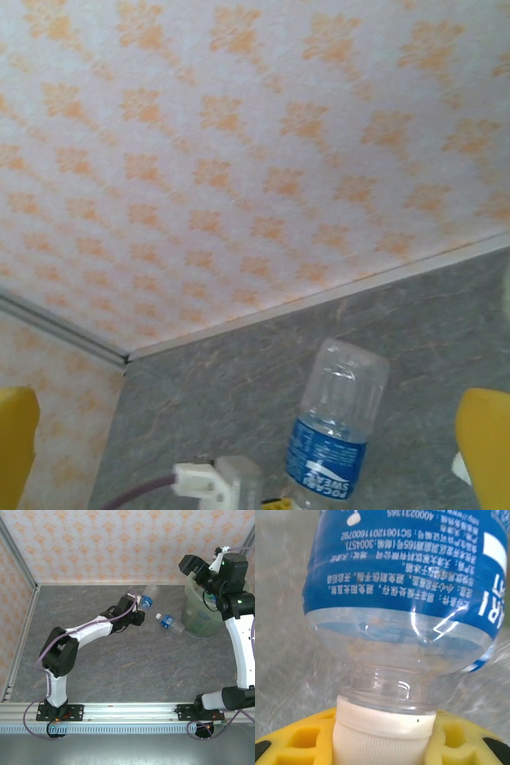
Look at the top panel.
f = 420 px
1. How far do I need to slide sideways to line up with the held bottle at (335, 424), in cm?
7.2 to the right
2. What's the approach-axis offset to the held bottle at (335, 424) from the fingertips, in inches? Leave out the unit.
7.0
